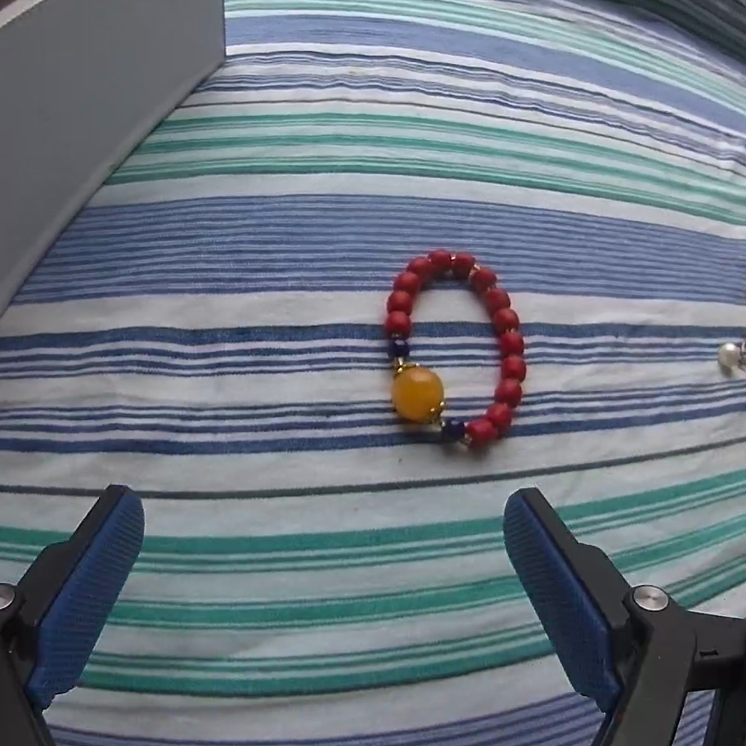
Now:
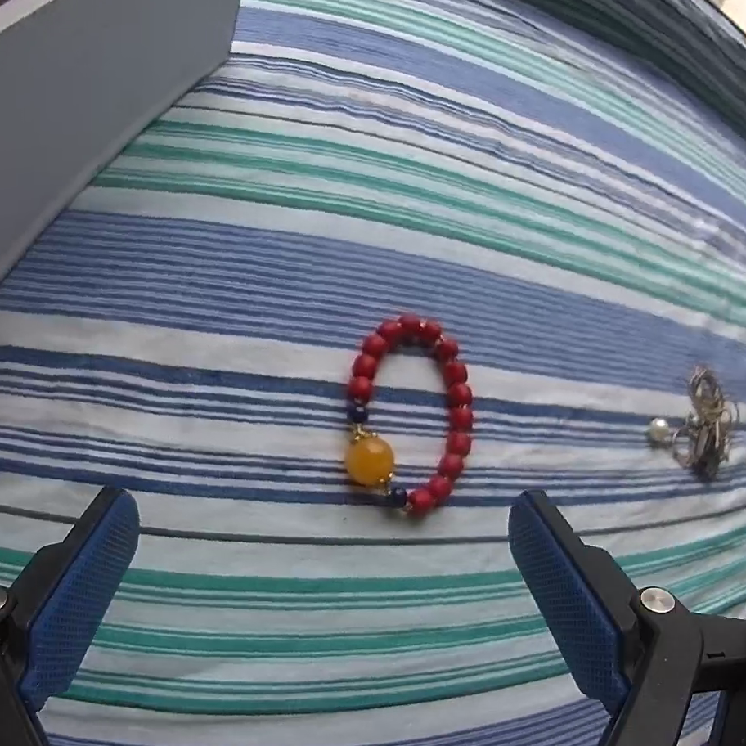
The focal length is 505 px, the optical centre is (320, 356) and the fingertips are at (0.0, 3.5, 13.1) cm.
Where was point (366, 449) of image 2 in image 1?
[412, 379]
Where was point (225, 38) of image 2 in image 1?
[216, 41]
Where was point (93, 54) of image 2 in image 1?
[86, 56]
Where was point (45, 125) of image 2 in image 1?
[49, 124]
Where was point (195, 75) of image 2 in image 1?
[194, 78]
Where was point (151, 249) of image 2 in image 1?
[170, 227]
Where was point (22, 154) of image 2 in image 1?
[31, 152]
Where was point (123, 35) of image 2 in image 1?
[112, 38]
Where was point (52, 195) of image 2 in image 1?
[68, 194]
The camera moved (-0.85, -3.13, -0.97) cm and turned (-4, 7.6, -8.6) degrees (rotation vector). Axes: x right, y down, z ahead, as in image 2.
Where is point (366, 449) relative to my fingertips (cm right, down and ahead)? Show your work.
Match in image 1: (412, 379)
Lens distortion: small
Without the rotation = (412, 379) rotated by (4, -7.6, 8.6) degrees = (342, 352)
Parallax in y = 352 - 449 = -97 px
Pixels from centre = 352 - 356 = -4 px
Depth = (focal length × move down - pixels from centre × move ahead) / parallax = (505 × (-3.13) - (-4) × (-0.97)) / (-97) = (-1580.65 - 3.88) / (-97) = -1584.53 / (-97) = 16.3 cm
Right of the camera = (x - centre x) × depth / focal length = (366 - 320) × 16.3 / 505 = 1.5 cm
Down from the camera = (y - centre y) × depth / focal length = (449 - 356) × 16.3 / 505 = 3.0 cm
From the fingertips = (right, down, depth) - fingertips = (1.5, 3.0, 16.3) - (0.0, 3.5, 13.1) = (1.5, -0.5, 3.2) cm
Would the fingertips close on that exact spot? no
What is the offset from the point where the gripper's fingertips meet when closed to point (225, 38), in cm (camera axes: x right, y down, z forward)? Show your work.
Match in image 1: (216, 41)
Lens distortion: too large to triangulate
Depth by eye ≈ 22.3 cm
Right of the camera ≈ -5.0 cm
Down from the camera ≈ -16.7 cm
From the fingertips = (right, down, depth) - fingertips = (-5.0, -16.7, 22.3) - (0.0, 3.5, 13.1) = (-5.0, -20.2, 9.2) cm
Would the fingertips close on that exact spot? no
